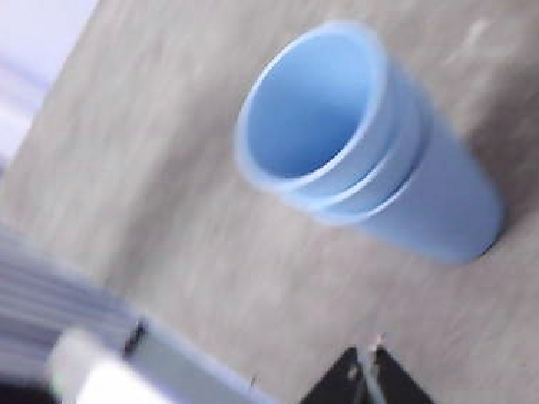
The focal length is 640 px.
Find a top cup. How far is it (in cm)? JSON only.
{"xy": [317, 118], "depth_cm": 33.5}
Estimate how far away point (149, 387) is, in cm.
51.6
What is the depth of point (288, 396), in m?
0.428
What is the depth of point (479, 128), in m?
0.414
